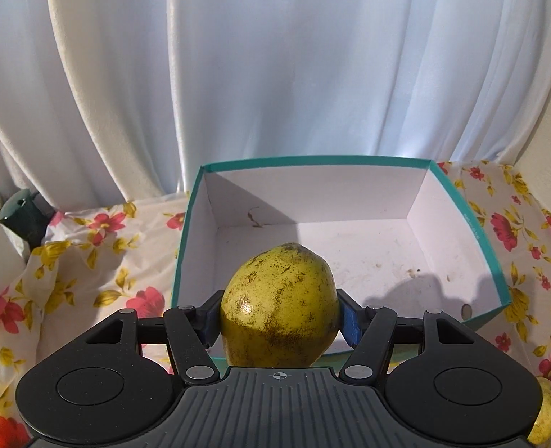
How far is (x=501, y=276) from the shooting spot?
17.6 centimetres

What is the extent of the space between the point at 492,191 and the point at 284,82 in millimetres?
470

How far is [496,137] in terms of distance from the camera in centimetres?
43.7

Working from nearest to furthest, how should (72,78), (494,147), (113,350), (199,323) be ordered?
(113,350)
(199,323)
(72,78)
(494,147)

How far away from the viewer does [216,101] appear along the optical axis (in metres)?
0.31

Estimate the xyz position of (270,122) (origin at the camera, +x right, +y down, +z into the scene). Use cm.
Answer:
(-0.7, -14.1, 35.7)

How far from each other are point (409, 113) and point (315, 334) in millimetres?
408

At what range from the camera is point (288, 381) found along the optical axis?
57 millimetres

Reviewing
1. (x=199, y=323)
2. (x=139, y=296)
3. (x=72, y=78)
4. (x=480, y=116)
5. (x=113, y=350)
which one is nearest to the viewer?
(x=113, y=350)

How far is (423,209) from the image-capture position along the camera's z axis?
0.32 meters

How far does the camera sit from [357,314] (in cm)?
10.5

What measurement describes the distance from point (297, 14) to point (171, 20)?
0.471 feet

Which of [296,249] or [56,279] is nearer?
[296,249]

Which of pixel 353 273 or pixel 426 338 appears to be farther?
pixel 353 273

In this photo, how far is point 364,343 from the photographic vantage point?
7.3cm

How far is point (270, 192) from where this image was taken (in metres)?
0.33

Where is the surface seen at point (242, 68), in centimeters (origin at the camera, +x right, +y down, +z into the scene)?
(-4.0, -18.6, 28.4)

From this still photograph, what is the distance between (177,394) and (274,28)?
1.100 ft

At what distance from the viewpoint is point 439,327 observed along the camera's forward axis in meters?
0.08

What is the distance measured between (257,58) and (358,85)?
14.8 centimetres

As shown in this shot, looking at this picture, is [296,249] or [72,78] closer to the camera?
[296,249]

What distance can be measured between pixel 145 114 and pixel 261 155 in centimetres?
17.9

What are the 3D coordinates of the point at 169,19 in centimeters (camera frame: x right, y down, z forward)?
(-10.7, -20.8, 19.8)
